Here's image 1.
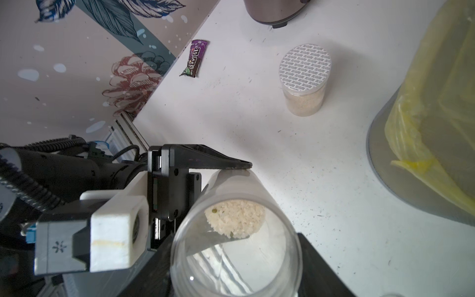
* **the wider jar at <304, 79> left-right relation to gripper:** right
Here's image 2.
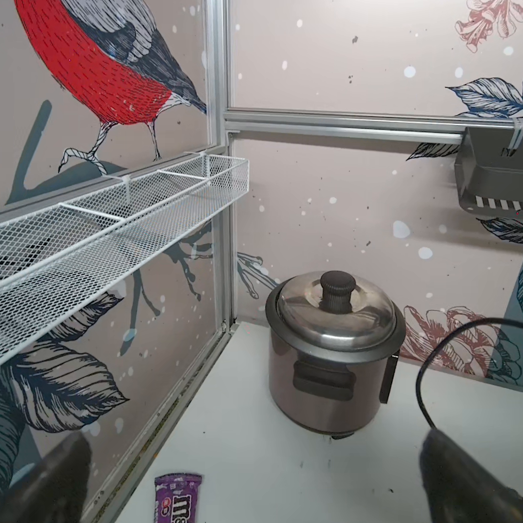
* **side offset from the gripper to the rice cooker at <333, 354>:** 10 cm to the right
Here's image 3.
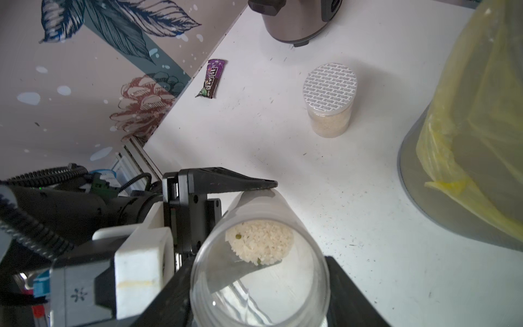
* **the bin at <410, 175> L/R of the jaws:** right
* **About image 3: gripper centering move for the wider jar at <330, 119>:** 12 cm to the right / 1 cm up
